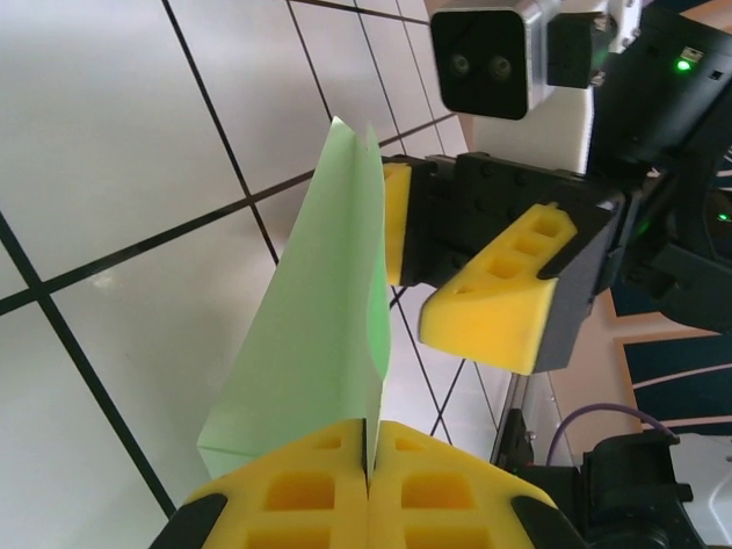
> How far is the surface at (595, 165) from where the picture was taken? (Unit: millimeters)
I'd say 234 millimeters.
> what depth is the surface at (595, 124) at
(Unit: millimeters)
It's 226 millimeters away.
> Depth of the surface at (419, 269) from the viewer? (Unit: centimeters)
About 22.7 centimeters.
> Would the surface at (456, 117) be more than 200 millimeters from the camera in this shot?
Yep
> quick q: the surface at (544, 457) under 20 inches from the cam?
Nope
